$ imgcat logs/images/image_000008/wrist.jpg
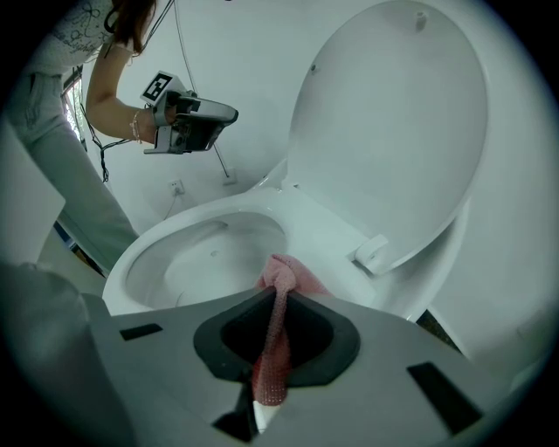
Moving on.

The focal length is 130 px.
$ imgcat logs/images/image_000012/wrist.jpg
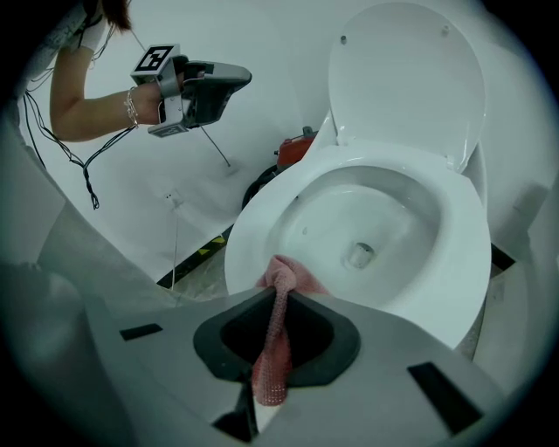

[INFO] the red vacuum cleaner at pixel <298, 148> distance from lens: 519 millimetres
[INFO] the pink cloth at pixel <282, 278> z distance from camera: 104 millimetres
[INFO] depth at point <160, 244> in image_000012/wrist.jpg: 567 millimetres
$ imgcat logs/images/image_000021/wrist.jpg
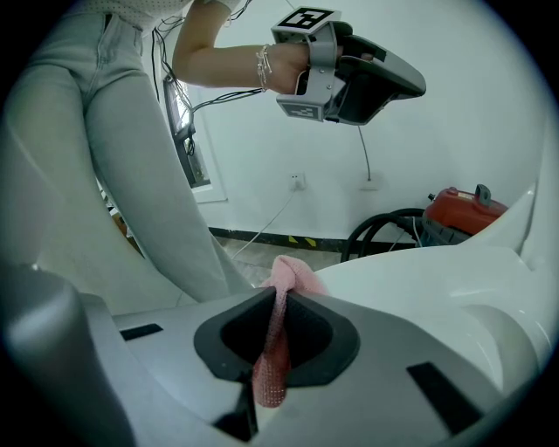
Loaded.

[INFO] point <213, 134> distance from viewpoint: 689 millimetres
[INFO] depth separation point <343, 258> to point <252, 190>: 210 millimetres
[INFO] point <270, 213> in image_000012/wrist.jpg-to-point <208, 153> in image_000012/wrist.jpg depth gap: 362 millimetres
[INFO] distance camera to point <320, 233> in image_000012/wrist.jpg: 301 millimetres
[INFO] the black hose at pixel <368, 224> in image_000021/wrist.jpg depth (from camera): 541 millimetres
